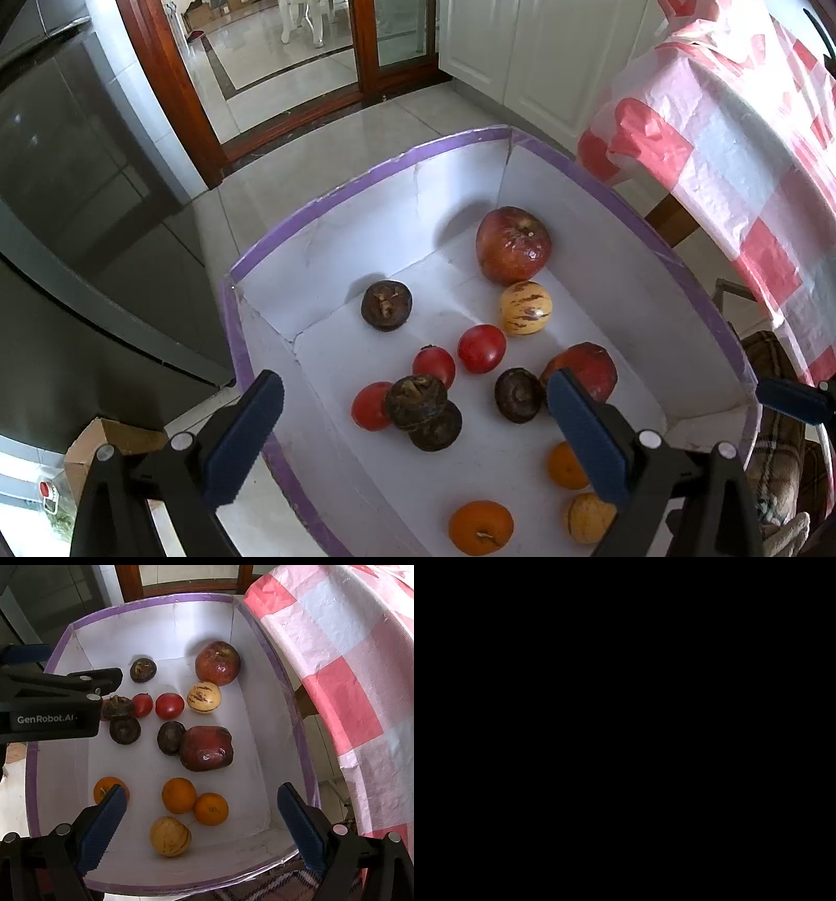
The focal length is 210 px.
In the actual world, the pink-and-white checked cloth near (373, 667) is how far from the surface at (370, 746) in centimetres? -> My estimate is 4.7 cm.
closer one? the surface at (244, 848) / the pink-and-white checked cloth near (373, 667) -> Closer: the pink-and-white checked cloth near (373, 667)
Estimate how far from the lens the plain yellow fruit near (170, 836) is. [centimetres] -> I'd estimate 19.4 cm.
